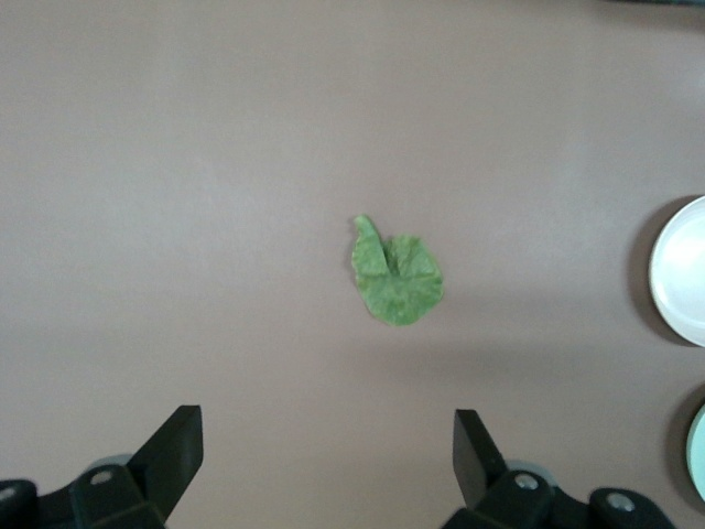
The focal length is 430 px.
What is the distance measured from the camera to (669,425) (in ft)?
1.833

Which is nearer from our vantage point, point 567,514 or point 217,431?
point 567,514

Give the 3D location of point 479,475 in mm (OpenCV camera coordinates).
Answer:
(34, 57, 117)

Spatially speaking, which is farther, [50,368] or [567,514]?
[50,368]

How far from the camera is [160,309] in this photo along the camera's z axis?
0.530 m

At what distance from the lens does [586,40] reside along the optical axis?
53.6 centimetres

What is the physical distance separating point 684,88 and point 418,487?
2.023ft

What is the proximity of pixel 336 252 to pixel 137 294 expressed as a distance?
25.3cm

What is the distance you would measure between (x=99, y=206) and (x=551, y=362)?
603 mm

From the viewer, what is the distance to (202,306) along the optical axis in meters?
0.532

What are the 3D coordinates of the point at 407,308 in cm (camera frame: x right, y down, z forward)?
(6.4, 4.9, 53.8)

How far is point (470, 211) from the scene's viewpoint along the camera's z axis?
540 millimetres

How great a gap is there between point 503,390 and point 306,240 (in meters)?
0.318

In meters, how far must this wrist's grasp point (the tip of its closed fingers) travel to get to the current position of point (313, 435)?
0.409

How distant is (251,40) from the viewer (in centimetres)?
52.2

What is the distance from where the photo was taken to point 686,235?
1.786 feet

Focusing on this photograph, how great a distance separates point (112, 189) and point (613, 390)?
687mm

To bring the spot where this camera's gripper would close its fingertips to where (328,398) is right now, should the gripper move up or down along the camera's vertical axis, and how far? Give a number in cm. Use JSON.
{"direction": "down", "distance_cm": 10.2}

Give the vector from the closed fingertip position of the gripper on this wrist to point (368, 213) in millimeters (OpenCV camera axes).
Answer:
(26, -132, 372)

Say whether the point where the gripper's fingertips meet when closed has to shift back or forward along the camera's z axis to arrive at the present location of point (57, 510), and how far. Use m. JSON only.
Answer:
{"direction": "back", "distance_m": 0.064}

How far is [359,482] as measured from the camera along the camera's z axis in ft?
1.793

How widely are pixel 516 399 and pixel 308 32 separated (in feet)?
1.748

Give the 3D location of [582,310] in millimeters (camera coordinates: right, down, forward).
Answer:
(293, 53, 550)

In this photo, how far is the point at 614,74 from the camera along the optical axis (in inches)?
21.23
